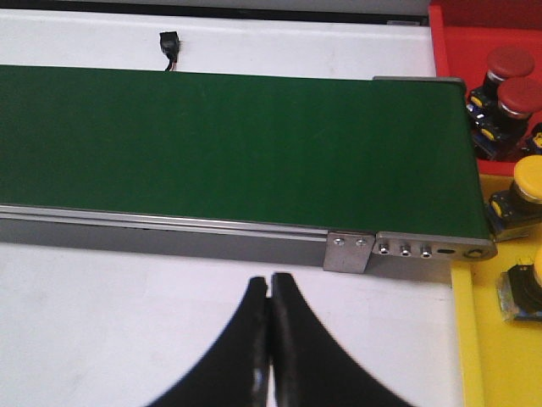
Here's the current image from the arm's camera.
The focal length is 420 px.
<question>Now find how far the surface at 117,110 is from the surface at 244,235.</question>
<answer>16.2cm</answer>
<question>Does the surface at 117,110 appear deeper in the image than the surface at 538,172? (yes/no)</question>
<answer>yes</answer>
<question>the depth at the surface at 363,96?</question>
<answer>35.6cm</answer>
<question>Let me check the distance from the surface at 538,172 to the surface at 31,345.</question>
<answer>40.1cm</answer>
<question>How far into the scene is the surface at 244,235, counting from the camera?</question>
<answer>30.5cm</answer>
